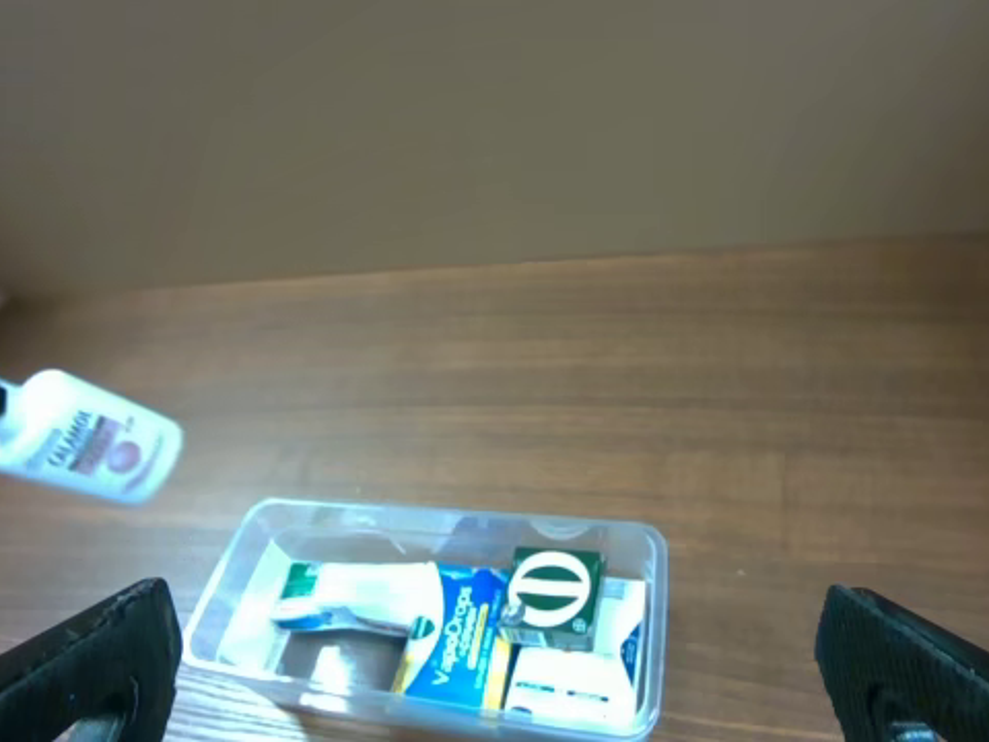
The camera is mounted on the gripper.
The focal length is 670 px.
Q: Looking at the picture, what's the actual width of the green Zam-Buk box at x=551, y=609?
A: 0.061 m
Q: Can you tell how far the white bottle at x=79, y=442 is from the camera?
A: 0.357 m
